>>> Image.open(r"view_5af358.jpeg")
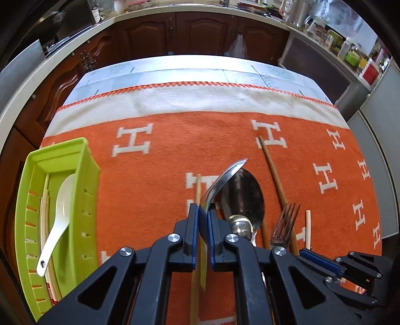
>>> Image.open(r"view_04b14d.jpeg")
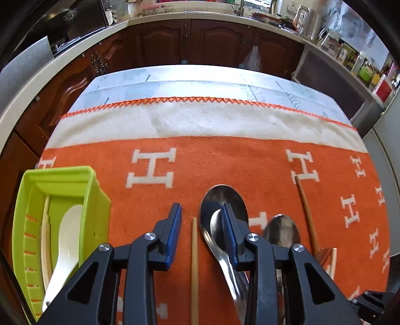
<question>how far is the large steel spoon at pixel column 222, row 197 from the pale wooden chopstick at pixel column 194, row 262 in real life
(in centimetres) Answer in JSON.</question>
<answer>{"result_cm": 6.0}</answer>
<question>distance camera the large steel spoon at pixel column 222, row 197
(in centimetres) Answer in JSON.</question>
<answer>{"result_cm": 13.0}</answer>
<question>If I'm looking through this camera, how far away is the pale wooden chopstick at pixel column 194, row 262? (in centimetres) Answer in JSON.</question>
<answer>{"result_cm": 10.6}</answer>
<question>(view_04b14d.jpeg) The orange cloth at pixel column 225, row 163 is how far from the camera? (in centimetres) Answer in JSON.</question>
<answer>{"result_cm": 15.3}</answer>
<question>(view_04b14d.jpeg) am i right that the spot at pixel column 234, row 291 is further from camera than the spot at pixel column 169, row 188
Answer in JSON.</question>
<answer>{"result": false}</answer>
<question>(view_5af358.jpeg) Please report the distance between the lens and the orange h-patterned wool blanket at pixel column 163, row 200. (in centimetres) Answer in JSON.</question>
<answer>{"result_cm": 14.3}</answer>
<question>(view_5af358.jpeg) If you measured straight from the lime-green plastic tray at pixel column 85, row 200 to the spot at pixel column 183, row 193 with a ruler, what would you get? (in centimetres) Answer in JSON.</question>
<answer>{"result_cm": 9.6}</answer>
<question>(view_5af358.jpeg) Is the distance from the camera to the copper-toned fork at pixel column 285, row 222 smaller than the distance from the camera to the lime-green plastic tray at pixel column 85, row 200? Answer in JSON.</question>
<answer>{"result": false}</answer>
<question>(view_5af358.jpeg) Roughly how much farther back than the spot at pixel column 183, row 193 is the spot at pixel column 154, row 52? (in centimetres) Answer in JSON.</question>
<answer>{"result_cm": 57.3}</answer>
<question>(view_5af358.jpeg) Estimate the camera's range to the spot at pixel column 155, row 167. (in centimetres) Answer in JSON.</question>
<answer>{"result_cm": 15.7}</answer>
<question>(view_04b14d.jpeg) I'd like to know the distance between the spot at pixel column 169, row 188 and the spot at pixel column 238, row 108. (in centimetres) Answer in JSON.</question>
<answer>{"result_cm": 14.4}</answer>
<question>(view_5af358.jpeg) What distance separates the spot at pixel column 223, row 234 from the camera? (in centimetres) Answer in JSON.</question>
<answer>{"result_cm": 8.6}</answer>
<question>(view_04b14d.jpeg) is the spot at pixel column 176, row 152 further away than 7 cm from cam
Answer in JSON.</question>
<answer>{"result": true}</answer>
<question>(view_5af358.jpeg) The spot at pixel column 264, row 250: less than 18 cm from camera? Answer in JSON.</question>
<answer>{"result": true}</answer>
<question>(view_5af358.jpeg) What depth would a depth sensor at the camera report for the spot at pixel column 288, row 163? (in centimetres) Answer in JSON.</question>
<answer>{"result_cm": 17.0}</answer>
